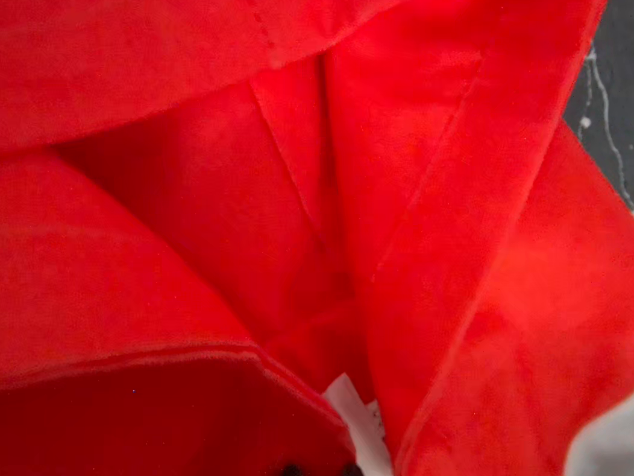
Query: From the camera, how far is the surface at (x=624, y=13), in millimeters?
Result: 122 millimeters
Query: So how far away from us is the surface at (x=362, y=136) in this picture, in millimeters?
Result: 87 millimeters
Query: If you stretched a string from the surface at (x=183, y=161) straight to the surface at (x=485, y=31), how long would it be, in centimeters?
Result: 6.7 centimeters
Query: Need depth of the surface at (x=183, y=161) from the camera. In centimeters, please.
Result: 8.3 centimeters
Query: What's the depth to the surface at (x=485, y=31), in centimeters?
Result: 8.6 centimeters
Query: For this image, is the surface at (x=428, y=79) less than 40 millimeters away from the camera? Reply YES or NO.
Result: NO
